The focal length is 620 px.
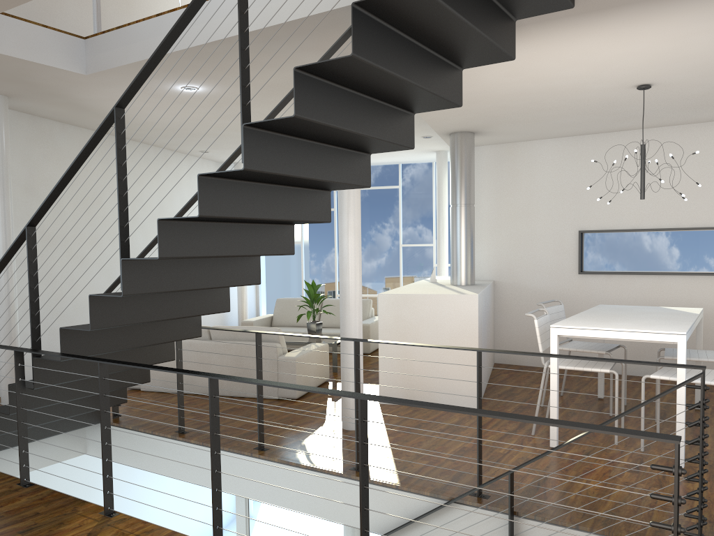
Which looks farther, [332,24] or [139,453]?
[139,453]

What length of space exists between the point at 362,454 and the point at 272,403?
2.86m

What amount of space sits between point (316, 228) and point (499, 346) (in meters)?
4.12

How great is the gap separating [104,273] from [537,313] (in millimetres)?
4393

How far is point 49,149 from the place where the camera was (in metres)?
5.64

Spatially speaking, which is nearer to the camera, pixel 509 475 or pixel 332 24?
pixel 509 475

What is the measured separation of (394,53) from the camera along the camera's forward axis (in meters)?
2.26

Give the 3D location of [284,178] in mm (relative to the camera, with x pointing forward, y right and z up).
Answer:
(2612, -308, 447)

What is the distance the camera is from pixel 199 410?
4.61 m

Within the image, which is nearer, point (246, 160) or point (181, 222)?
point (246, 160)

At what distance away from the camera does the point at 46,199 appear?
3.01 meters

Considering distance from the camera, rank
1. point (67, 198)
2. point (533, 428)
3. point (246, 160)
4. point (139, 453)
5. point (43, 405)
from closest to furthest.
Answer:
point (246, 160) < point (43, 405) < point (533, 428) < point (139, 453) < point (67, 198)

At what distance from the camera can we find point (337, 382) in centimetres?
551

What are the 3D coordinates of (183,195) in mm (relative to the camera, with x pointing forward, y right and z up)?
(7779, -2181, 1121)

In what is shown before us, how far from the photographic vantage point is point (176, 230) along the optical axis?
267 centimetres

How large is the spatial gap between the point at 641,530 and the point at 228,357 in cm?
332

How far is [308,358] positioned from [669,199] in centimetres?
340

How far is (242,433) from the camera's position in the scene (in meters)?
4.03

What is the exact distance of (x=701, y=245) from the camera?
17.5ft

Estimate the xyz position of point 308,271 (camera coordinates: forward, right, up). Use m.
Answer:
(9.57, -0.75, 0.20)

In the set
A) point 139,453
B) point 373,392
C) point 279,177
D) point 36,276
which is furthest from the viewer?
point 373,392

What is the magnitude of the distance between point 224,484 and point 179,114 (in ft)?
11.0

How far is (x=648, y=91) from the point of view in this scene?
4105mm
